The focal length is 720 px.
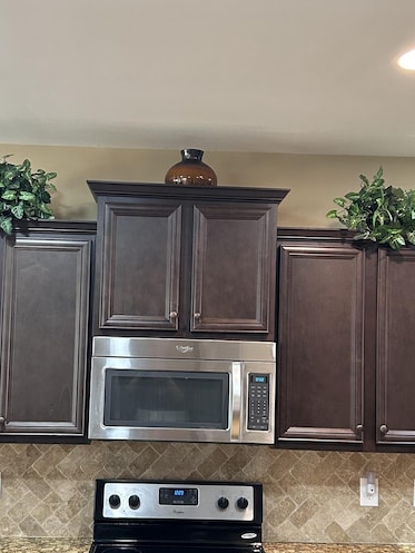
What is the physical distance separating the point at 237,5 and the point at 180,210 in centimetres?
105

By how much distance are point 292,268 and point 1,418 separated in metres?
1.31

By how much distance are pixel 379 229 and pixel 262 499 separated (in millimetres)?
1228

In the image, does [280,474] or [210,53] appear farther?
[280,474]

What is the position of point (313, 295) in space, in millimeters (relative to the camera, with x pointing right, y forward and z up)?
(431, 2941, -79)

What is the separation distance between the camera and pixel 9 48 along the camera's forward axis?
2252 millimetres

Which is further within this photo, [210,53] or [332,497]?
[332,497]

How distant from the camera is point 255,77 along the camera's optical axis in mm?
2450

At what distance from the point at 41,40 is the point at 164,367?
1.27 meters

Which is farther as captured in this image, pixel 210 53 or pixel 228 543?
pixel 228 543

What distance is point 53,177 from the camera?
2955 millimetres

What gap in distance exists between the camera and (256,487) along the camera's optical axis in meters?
3.02

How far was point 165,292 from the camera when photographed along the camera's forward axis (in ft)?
9.32

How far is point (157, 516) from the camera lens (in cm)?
295

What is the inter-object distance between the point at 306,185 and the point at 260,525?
5.00 feet

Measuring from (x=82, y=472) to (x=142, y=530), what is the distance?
366mm

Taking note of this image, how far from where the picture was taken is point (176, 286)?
9.33ft

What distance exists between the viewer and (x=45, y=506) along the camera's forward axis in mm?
3057

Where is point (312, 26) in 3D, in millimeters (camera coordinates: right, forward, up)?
(297, 2083, 711)

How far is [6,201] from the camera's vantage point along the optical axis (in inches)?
113

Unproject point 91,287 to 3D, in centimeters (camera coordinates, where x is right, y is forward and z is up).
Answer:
(-47, 288, -5)
